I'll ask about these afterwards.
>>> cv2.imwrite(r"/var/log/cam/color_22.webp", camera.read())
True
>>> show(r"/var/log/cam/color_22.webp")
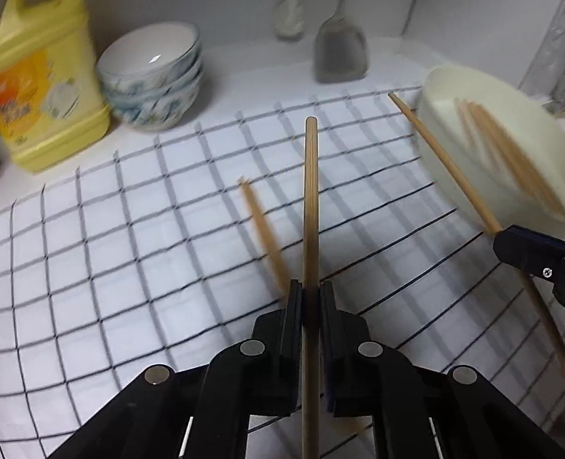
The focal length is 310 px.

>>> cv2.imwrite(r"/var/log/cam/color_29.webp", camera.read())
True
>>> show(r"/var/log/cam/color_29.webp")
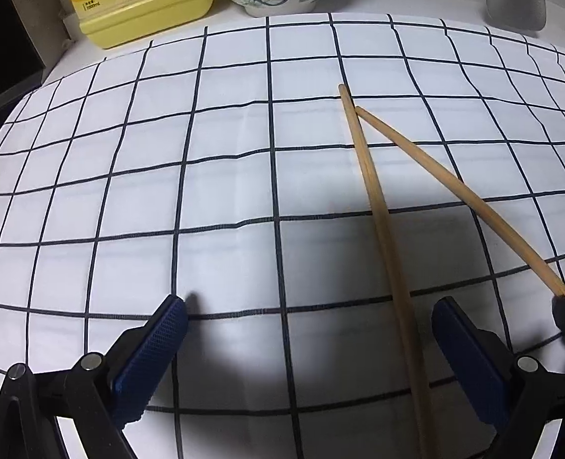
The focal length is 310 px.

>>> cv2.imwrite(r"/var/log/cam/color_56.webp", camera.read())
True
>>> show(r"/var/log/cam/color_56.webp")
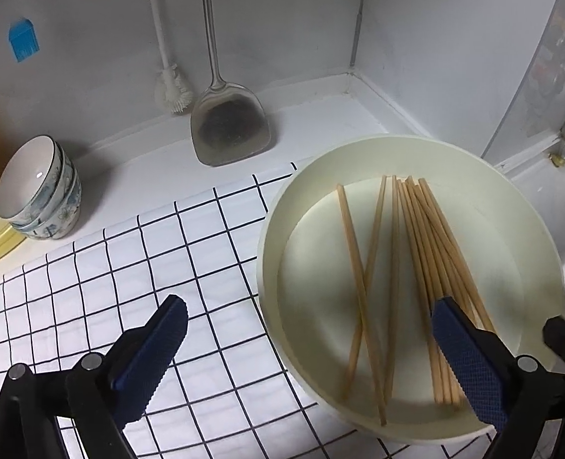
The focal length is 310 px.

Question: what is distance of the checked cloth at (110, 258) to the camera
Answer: 0.305m.

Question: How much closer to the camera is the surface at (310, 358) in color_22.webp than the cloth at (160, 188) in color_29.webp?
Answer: 0.031m.

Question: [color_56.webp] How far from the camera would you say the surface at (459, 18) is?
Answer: 0.224m.

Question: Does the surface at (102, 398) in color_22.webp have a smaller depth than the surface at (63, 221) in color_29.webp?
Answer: No.

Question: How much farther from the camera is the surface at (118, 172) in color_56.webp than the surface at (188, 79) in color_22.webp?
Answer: 0.105m.

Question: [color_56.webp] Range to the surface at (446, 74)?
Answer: 0.281m.

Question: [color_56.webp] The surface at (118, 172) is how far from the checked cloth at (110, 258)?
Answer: 0.143m.

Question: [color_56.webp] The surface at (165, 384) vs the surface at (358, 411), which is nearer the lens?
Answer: The surface at (358, 411).

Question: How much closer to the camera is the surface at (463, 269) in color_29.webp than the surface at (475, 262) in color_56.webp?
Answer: 0.157m.

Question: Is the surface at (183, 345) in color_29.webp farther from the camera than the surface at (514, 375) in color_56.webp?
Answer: Yes.

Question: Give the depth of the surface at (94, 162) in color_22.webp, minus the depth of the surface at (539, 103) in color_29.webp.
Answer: 0.112m.

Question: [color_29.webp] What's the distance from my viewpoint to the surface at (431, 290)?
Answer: 0.114m.

